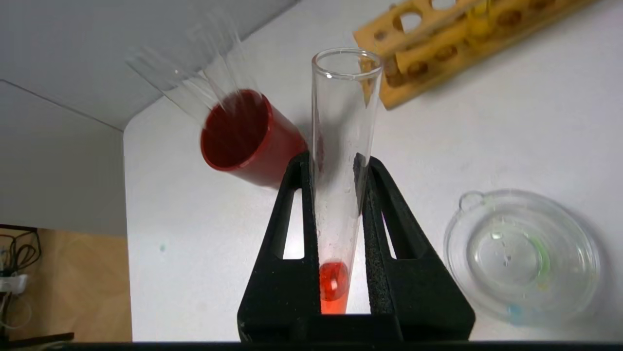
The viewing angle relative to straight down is 30 deg.
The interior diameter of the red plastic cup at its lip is 0.07 metres.
